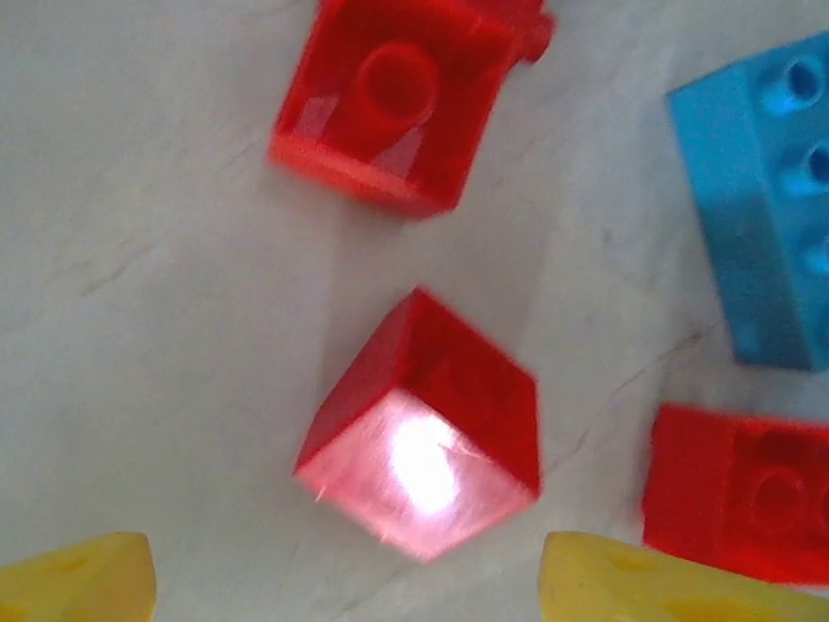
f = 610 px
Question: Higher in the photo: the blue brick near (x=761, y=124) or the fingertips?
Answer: the blue brick near (x=761, y=124)

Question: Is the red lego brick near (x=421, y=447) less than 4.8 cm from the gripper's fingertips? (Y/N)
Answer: Y

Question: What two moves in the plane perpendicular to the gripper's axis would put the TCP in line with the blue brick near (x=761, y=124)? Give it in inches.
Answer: right: 3.1 in, up: 2.3 in

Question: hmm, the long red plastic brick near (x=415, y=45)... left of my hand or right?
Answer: right

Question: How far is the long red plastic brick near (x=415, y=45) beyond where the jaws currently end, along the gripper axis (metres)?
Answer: about 0.043 m

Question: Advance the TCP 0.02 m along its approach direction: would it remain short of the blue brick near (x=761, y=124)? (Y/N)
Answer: Y

